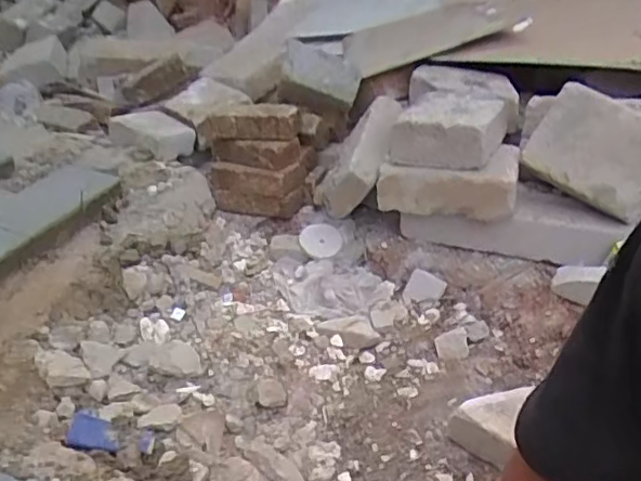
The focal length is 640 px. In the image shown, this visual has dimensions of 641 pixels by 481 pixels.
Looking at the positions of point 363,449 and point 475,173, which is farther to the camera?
point 475,173

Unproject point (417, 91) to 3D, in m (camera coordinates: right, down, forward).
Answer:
(0.243, -0.373, 1.615)

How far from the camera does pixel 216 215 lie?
5.419 ft

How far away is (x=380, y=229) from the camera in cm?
156.3

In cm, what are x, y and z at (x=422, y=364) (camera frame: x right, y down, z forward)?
(19.6, 23.8, 123.5)

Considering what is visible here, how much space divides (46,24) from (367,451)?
7.303 ft

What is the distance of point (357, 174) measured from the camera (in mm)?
1435

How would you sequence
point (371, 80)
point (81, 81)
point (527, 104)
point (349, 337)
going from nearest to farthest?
1. point (349, 337)
2. point (527, 104)
3. point (371, 80)
4. point (81, 81)

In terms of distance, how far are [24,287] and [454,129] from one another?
36.02 inches

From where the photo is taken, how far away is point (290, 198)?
1.658 meters

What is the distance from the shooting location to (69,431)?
1.005m

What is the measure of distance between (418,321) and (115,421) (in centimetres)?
63.4

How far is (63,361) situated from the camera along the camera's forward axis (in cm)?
111.4

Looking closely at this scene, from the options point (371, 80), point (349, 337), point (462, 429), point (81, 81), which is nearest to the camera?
point (462, 429)

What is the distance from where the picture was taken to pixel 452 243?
4.817ft

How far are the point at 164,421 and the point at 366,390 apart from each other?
0.366 metres

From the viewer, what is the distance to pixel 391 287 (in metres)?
1.439

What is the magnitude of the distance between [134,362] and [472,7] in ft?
4.987

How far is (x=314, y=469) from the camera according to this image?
1012 millimetres

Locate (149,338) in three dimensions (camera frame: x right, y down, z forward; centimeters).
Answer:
(-32.3, 18.6, 122.1)

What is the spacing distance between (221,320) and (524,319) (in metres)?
0.611

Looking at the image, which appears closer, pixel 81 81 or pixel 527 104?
pixel 527 104

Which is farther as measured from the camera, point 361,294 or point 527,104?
point 527,104
